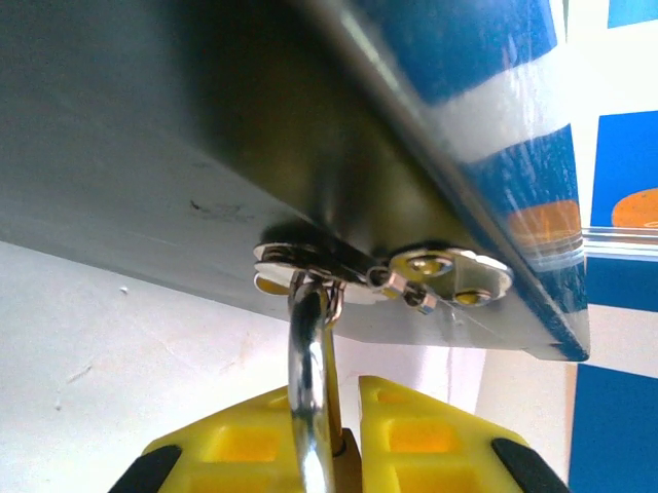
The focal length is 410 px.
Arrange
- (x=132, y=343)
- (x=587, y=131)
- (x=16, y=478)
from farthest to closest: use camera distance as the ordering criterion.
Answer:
(x=587, y=131) → (x=132, y=343) → (x=16, y=478)

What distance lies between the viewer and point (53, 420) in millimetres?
113

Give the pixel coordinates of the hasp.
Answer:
(308, 257)

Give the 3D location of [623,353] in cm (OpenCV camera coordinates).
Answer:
(46.7, 17.2, 63.5)

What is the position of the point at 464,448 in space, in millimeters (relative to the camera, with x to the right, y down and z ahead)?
(21, 32, 63)

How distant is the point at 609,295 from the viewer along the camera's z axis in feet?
2.27

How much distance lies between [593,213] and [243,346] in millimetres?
744

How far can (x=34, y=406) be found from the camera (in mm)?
109

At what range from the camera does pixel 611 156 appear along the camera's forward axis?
0.61 m

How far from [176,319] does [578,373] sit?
27.46 inches

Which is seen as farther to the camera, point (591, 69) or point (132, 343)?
point (591, 69)

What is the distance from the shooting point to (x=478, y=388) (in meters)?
0.62

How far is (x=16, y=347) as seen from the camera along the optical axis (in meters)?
0.10

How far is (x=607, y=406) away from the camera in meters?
0.60

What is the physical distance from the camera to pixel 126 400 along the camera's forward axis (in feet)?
0.43

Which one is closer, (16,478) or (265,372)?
(16,478)

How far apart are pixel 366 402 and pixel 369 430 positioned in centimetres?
1.0
